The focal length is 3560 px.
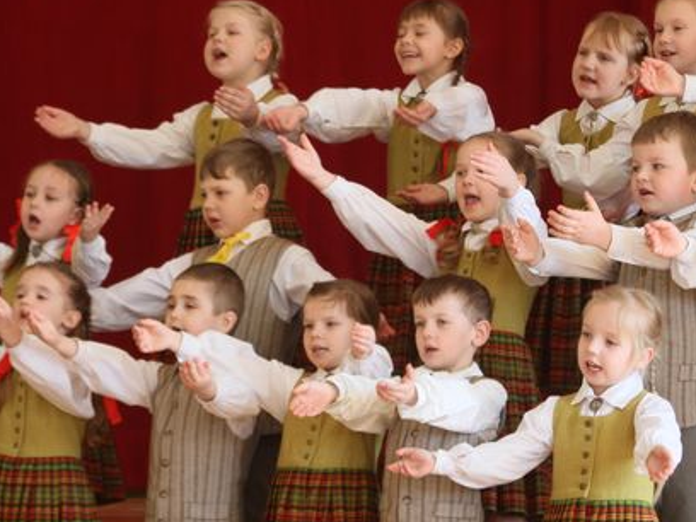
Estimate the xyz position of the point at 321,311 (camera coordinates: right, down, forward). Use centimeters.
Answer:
(-6, 11, 759)

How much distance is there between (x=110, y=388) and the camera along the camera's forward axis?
7.91 meters

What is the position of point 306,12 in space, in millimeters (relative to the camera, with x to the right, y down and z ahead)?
(-129, -767, 11024)

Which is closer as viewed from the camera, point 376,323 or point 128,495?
point 376,323

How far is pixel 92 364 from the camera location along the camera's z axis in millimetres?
7850

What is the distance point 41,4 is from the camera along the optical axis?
11.5m

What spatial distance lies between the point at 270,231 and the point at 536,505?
3.43 feet

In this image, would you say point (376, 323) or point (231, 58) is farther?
point (231, 58)

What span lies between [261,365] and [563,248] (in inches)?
27.9

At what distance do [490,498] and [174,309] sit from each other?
31.7 inches

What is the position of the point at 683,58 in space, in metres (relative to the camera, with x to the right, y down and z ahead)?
(0.78, -0.47, 8.33)

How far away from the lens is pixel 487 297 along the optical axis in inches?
294

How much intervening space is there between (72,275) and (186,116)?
139cm

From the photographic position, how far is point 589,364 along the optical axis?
7.03 meters

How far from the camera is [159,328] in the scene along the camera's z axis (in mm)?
7276

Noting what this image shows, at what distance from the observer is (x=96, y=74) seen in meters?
11.4

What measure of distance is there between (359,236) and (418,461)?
1371mm

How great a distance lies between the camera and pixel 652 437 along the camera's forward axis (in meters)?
6.72

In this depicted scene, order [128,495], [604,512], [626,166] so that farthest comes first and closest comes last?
[128,495] → [626,166] → [604,512]

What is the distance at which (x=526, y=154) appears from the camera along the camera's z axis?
813cm

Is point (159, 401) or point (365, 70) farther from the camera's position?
point (365, 70)

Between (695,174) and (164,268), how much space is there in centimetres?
175

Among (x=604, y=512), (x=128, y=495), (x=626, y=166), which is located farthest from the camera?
(x=128, y=495)
